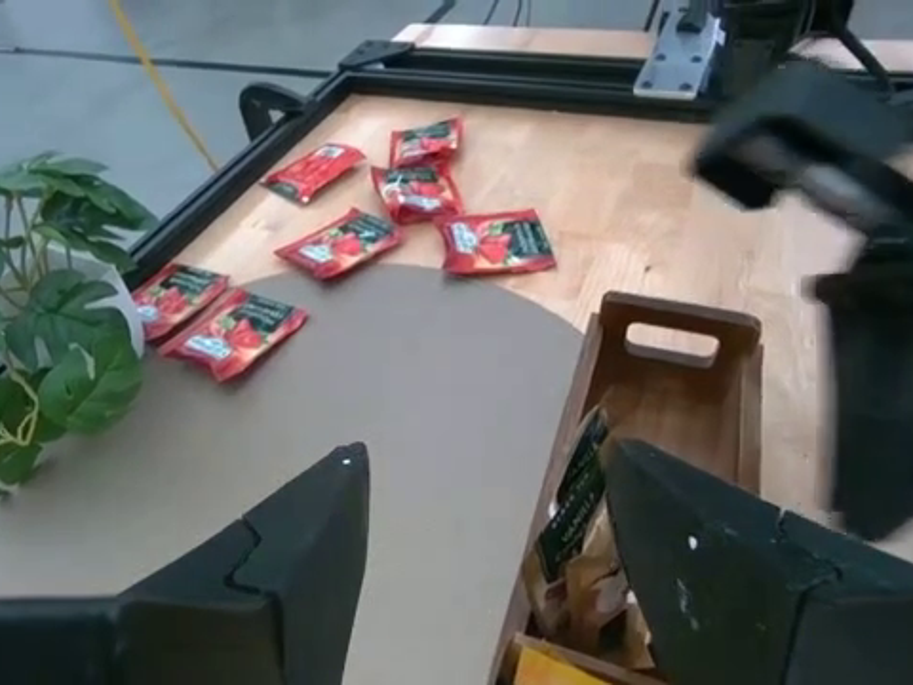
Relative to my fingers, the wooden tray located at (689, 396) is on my right.
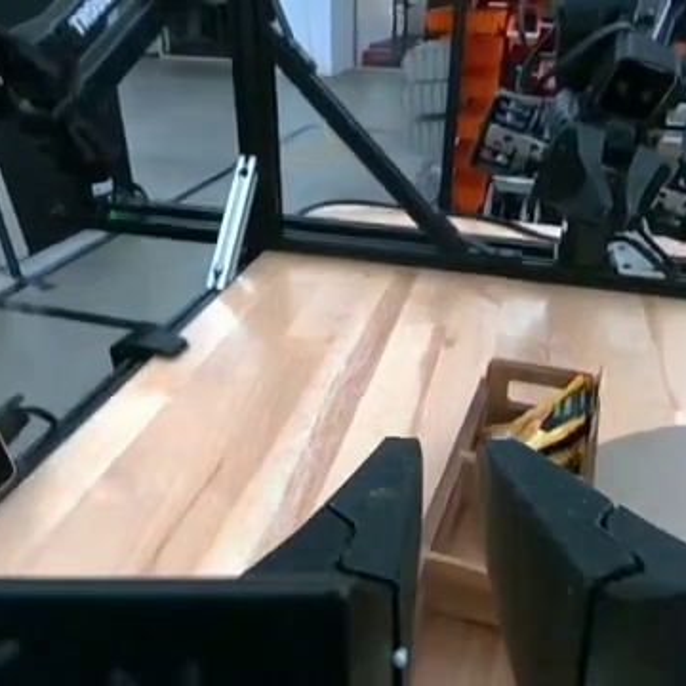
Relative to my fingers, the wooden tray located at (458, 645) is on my right.
